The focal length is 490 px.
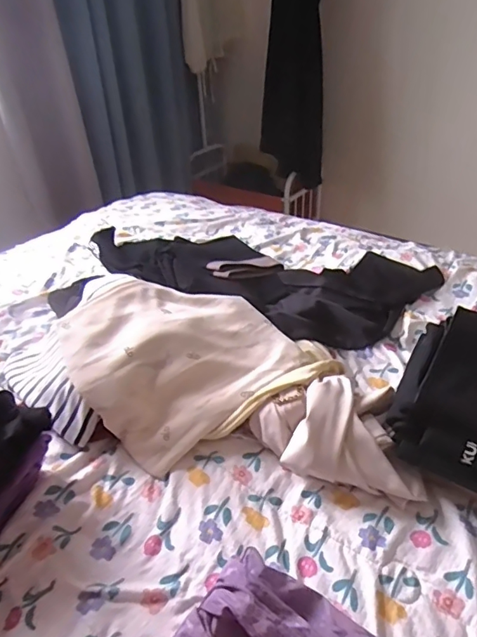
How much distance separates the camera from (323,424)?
2.098 ft

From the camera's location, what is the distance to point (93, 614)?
548mm

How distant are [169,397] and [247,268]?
0.41 metres

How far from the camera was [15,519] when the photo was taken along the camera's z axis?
2.041 ft

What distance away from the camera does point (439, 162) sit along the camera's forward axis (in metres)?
2.10

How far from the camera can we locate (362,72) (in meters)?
2.02

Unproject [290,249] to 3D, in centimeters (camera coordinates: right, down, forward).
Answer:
(13.1, -17.4, 122.5)

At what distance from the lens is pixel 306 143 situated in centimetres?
209.3

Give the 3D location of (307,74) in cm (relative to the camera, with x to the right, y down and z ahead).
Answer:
(27.8, -97.4, 195.9)

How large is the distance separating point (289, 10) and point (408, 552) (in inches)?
75.82

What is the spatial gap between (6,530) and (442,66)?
2.18 m

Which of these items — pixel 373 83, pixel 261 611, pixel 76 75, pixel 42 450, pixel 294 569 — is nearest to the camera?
pixel 261 611

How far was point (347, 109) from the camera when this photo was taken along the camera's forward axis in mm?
2093

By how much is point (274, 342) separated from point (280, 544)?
1.023ft

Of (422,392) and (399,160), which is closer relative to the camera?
(422,392)

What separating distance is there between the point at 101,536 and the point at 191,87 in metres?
2.13

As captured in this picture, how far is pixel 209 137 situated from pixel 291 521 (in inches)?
86.84

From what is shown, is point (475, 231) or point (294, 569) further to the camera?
point (475, 231)

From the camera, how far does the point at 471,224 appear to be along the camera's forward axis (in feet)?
6.92

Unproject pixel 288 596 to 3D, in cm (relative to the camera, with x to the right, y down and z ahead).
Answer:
(5.3, 29.8, 52.3)

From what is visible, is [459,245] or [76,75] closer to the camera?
[76,75]

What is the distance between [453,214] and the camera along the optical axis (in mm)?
2134

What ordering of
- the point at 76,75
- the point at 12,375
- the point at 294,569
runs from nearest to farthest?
1. the point at 294,569
2. the point at 12,375
3. the point at 76,75
